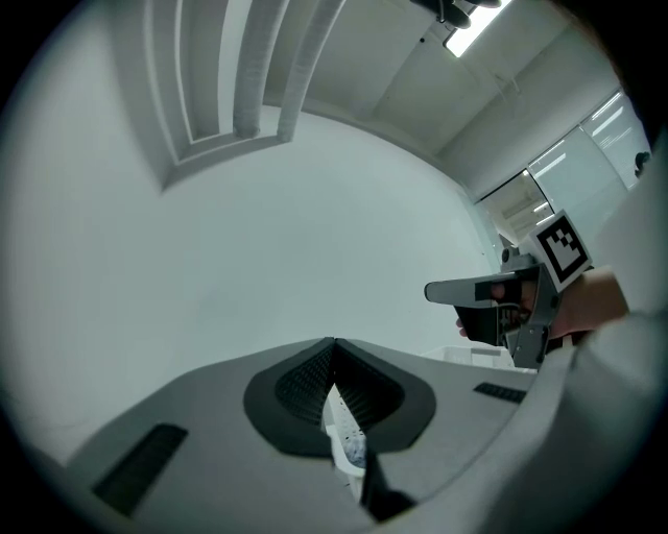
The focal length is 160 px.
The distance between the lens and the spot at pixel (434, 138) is 2009 millimetres.
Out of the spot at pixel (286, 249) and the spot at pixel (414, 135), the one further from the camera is the spot at pixel (414, 135).
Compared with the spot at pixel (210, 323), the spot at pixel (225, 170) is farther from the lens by 176 millimetres.
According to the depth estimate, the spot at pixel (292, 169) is 661 millimetres from the camera.
